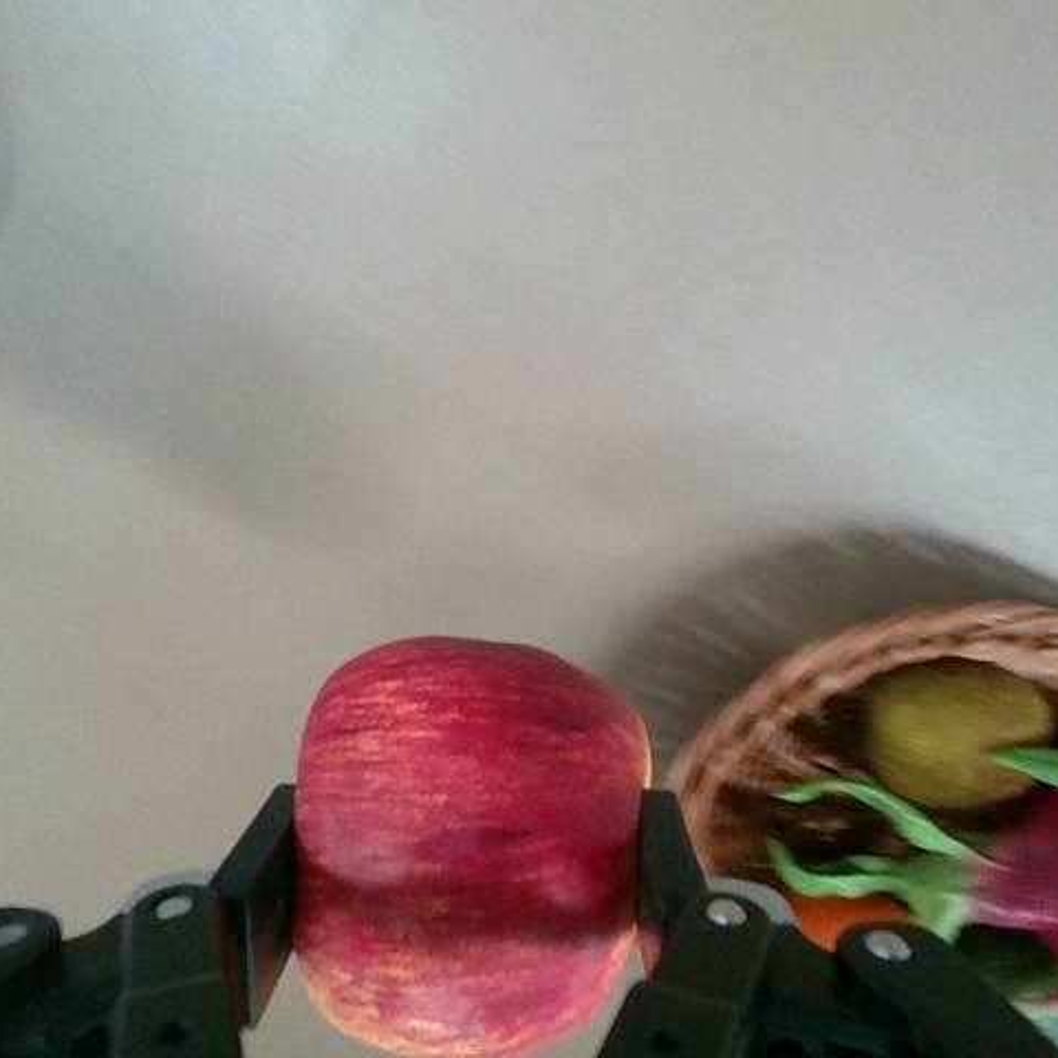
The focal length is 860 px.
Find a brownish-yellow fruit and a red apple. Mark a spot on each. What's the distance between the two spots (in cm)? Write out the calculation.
Brownish-yellow fruit: pixel (944, 715), depth ≈ 31.5 cm
Red apple: pixel (472, 772), depth ≈ 13.2 cm
Offset in the image plane ≈ 16.6 cm
Depth offset = 31.5 − 13.2 = 18.3 cm
Straight-line distance = √(offset in the image plane² + depth offset²) = √(16.6² + 18.3²) = 24.7 cm
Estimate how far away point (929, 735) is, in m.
0.316
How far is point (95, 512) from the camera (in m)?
0.372
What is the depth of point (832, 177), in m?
0.318
